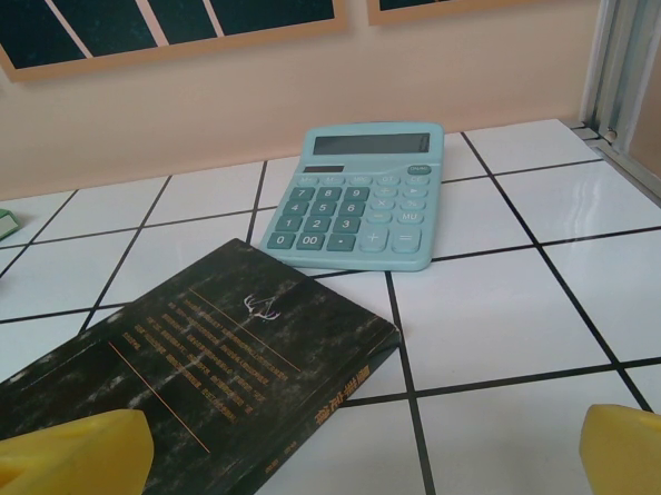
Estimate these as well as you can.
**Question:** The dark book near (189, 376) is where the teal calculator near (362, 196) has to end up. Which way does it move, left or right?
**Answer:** Left

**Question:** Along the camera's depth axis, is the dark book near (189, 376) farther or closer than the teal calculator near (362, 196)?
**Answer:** Closer

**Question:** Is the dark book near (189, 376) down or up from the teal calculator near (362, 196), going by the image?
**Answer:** Down

